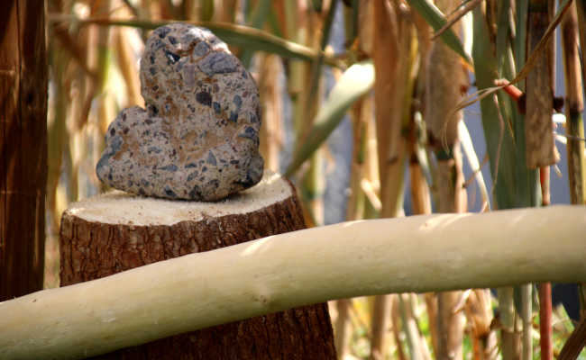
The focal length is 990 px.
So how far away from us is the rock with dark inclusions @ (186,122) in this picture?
0.864 m.
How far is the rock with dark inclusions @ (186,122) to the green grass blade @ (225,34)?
0.147 m.
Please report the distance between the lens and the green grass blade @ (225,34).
0.974 m.
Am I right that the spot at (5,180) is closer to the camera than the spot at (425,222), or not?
No.
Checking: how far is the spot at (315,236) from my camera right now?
0.686 m.
